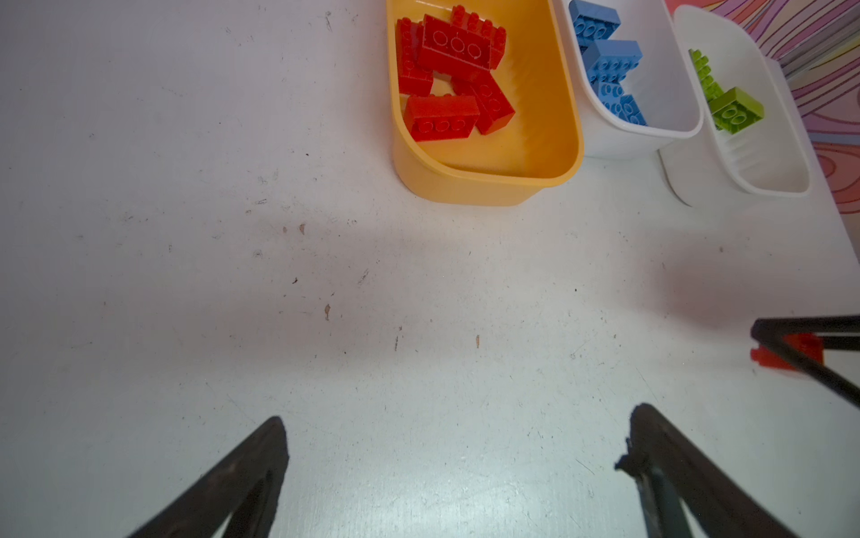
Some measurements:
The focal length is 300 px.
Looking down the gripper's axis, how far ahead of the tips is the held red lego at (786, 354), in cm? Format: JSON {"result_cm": 10.0}
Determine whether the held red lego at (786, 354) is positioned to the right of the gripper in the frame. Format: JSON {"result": true}
